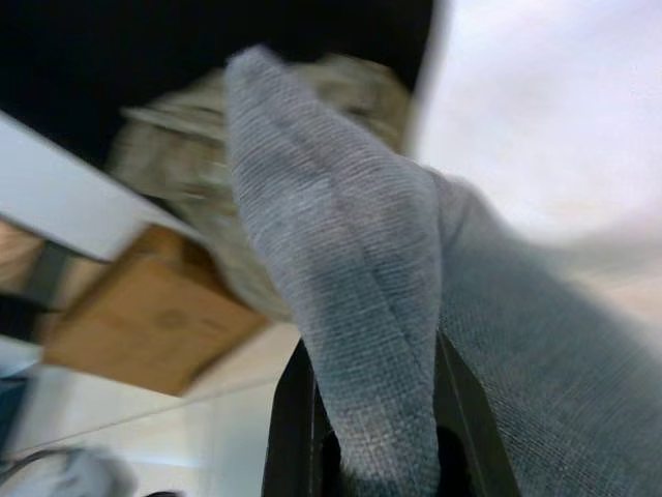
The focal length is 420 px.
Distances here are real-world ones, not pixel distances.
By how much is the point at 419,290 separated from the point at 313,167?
0.030m

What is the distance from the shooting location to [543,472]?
0.292ft

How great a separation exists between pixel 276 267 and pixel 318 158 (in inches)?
0.87

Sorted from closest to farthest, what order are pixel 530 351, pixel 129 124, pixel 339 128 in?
pixel 339 128 < pixel 530 351 < pixel 129 124

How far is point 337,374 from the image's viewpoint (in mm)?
65

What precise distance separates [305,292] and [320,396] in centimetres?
1.7

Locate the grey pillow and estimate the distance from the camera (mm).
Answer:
(357, 269), 68 mm

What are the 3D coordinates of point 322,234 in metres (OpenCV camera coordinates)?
(-0.001, -0.001, 0.072)

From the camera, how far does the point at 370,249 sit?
0.226ft

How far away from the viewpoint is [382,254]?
69 mm

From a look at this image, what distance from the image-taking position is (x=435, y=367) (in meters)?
0.073

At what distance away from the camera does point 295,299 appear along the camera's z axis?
73 mm

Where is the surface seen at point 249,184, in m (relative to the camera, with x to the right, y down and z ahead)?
(-0.017, -0.012, 0.088)

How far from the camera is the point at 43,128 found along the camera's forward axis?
872mm

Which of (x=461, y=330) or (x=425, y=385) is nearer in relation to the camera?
(x=425, y=385)

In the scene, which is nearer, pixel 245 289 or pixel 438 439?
pixel 438 439

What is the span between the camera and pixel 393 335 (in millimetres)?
64

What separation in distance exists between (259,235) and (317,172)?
1.7 cm
